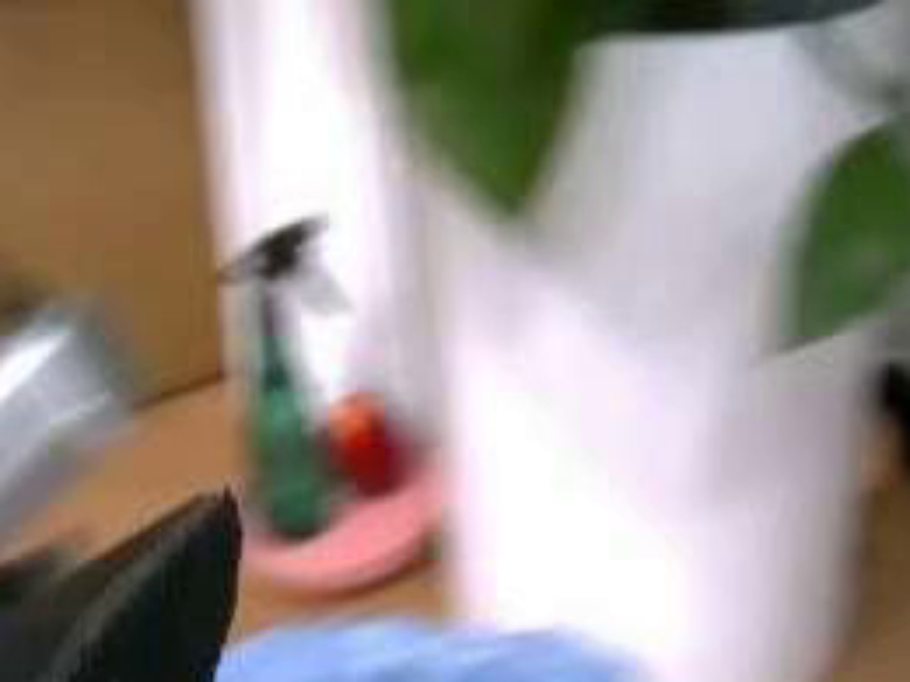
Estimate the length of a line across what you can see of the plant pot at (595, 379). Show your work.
Real size: about 31.9 cm
Opposite edges: (443, 377), (870, 384)
Size in the image = sqrt((870 - 443)^2 + (384 - 377)^2) = 427 px
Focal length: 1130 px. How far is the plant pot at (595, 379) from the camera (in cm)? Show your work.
Depth = focal length * real size / size in the image = 1130 * 31.9 / 427 = 84.4 cm
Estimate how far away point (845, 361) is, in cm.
80.9
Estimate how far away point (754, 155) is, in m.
0.69
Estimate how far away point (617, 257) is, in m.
0.71
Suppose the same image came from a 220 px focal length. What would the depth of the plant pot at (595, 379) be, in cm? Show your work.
Depth = focal length * real size / size in the image = 220 * 31.9 / 427 = 16.4 cm
